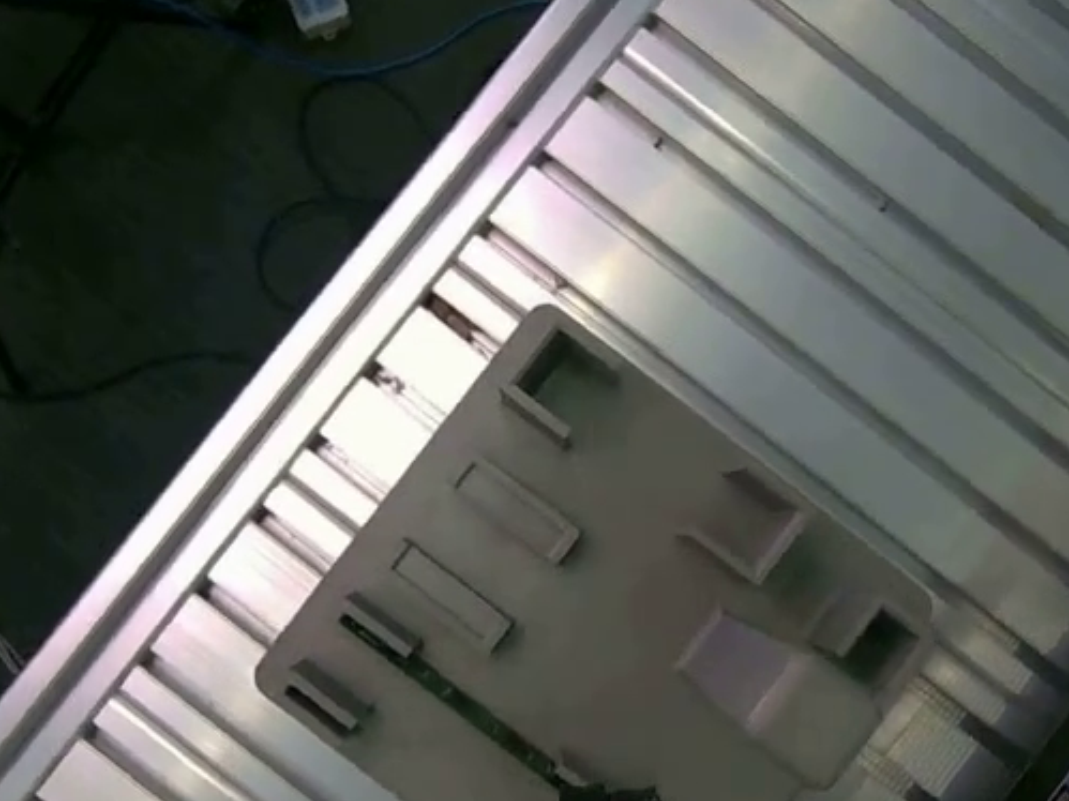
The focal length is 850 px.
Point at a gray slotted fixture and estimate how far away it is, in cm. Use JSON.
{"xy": [590, 562], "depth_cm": 36.1}
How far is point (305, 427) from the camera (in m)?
0.37
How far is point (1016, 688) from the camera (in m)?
0.37
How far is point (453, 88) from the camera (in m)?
1.20
